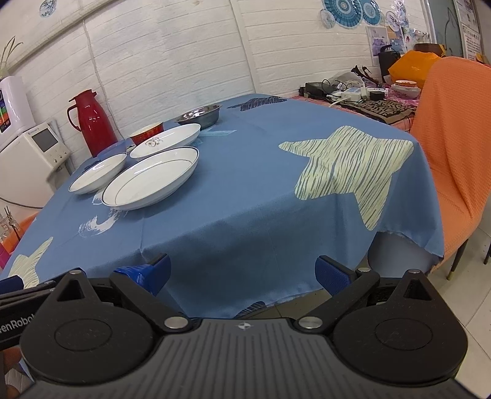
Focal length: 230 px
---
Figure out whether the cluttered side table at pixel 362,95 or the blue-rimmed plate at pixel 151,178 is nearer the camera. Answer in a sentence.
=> The nearer to the camera, of the blue-rimmed plate at pixel 151,178 and the cluttered side table at pixel 362,95, is the blue-rimmed plate.
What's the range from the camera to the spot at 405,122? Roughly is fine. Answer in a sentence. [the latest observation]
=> The spot at 405,122 is at a depth of 62 centimeters.
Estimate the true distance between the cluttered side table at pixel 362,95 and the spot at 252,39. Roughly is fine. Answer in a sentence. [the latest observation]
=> The spot at 252,39 lies at a distance from the cluttered side table at pixel 362,95 of about 58 centimeters.
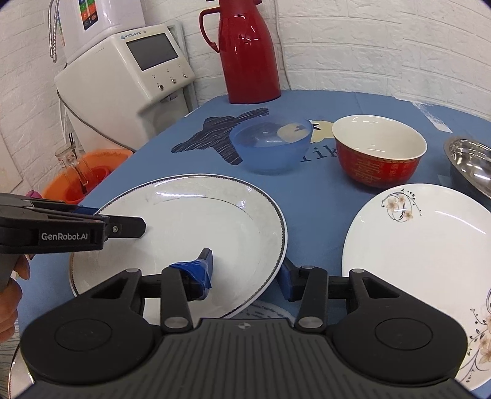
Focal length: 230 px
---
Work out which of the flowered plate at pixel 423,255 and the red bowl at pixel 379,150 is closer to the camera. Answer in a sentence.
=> Between the flowered plate at pixel 423,255 and the red bowl at pixel 379,150, the one that comes first in depth is the flowered plate.
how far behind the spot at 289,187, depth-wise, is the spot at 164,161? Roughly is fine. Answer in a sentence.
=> Subtracting the depth of the spot at 289,187 from that of the spot at 164,161 gives 10 centimeters.
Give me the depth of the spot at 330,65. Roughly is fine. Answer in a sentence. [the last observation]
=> The estimated depth of the spot at 330,65 from the camera is 50 centimeters.
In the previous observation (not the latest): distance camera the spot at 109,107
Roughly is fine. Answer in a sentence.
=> The image puts the spot at 109,107 at a depth of 85 centimeters.
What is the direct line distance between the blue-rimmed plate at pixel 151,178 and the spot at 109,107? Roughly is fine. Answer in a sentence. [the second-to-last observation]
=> Measured point to point, the blue-rimmed plate at pixel 151,178 and the spot at 109,107 are 76 centimeters apart.
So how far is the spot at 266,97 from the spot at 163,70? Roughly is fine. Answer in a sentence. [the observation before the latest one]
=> The distance from the spot at 266,97 to the spot at 163,70 is 49 centimeters.
